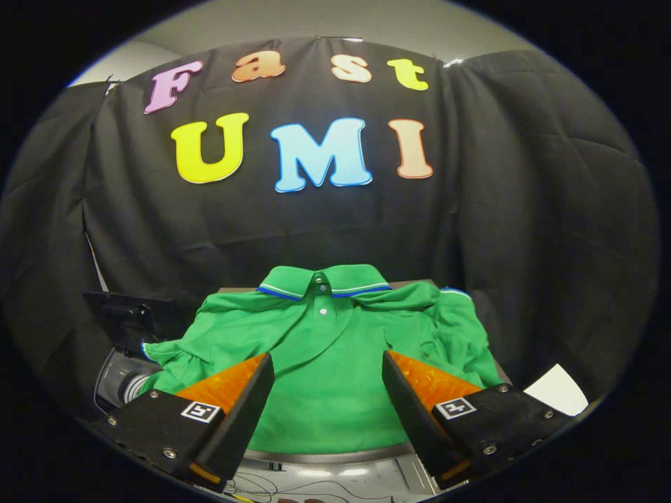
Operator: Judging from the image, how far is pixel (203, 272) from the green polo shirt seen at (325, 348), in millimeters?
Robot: Approximately 810 millimetres
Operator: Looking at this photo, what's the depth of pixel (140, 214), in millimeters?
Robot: Approximately 675 millimetres
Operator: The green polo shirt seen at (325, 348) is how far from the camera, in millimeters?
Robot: Approximately 227 millimetres
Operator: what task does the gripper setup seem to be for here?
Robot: it looks like it's about to handle or fold a piece of clothing laid out flat.
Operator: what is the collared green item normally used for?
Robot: it's worn on the upper body as clothing.
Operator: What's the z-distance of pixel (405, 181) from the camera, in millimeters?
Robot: Approximately 864 millimetres
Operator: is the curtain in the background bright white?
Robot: no, it's black.
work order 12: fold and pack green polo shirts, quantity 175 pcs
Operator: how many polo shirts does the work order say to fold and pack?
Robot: 175 pcs
